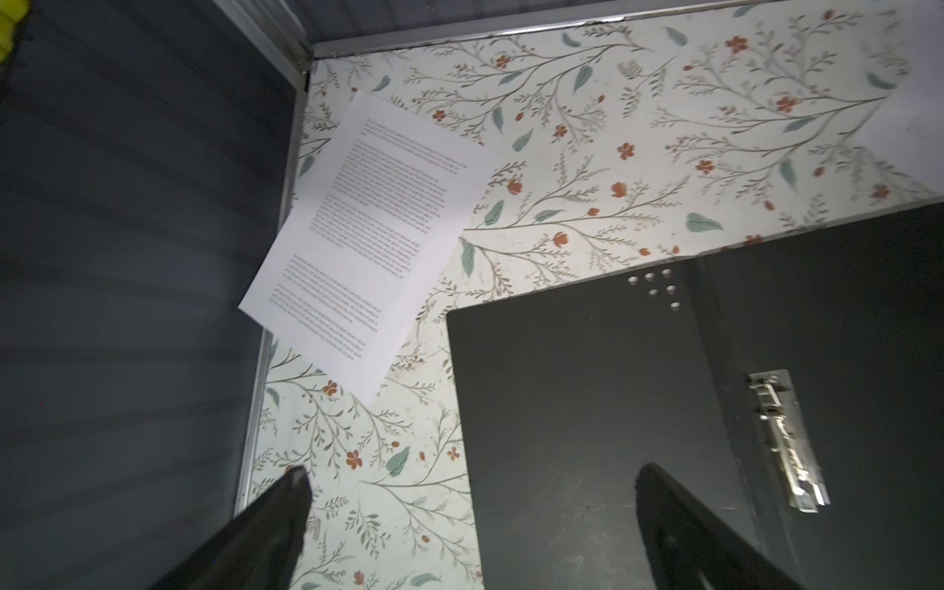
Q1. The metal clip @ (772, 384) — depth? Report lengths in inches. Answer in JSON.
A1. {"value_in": 11.2}

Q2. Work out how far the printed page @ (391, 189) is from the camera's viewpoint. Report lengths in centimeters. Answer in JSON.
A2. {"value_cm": 39.0}

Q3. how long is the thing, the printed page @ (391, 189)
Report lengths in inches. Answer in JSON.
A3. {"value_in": 11.6}

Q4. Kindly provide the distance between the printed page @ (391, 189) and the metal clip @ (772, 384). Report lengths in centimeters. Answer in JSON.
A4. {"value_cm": 41.3}

